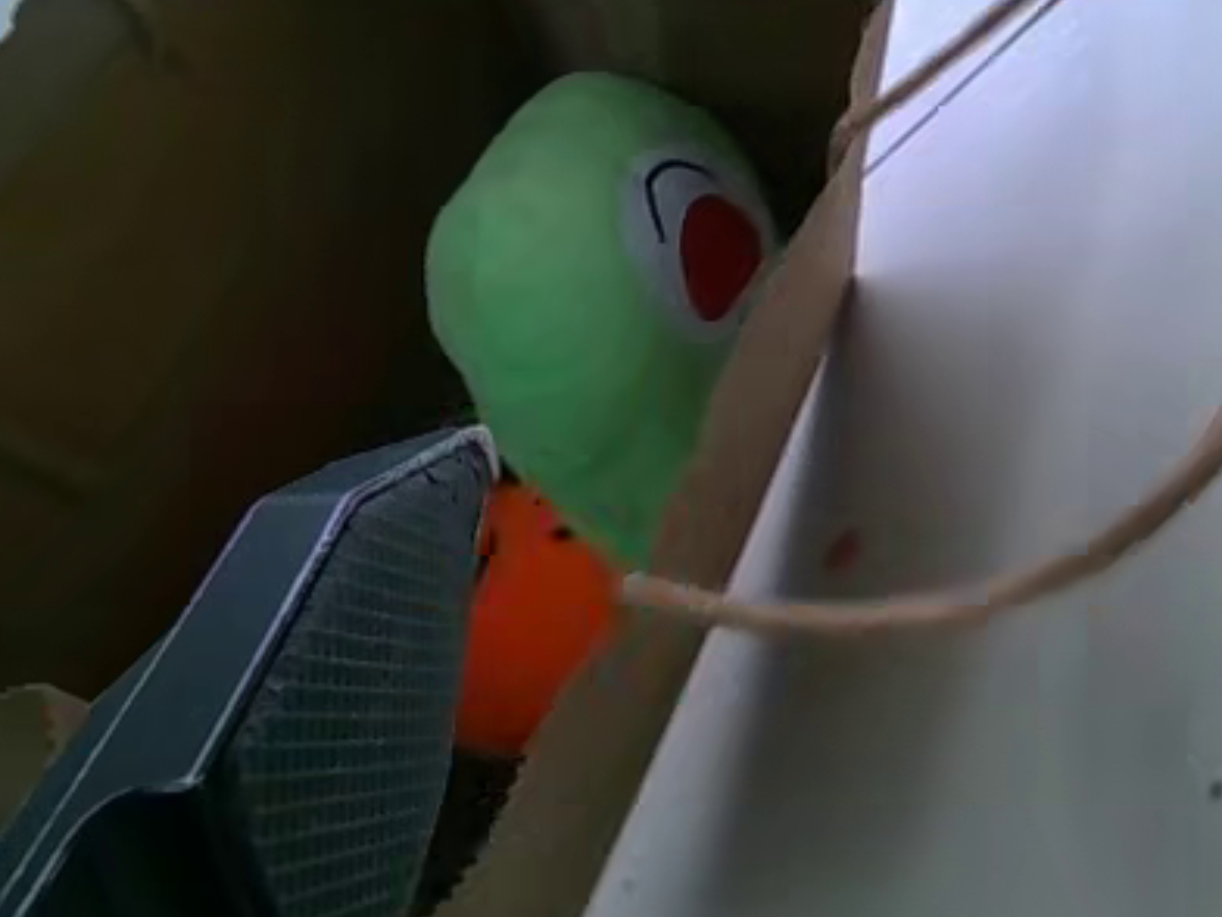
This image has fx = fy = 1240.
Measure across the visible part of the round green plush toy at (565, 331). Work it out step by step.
Actual size: about 8.6 cm
Edge pixels: (511, 463), (664, 95)
Size in pixels = sqrt((664 - 511)^2 + (463 - 95)^2) = 399 px
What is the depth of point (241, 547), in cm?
7.6
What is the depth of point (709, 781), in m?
0.249
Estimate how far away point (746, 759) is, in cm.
24.2
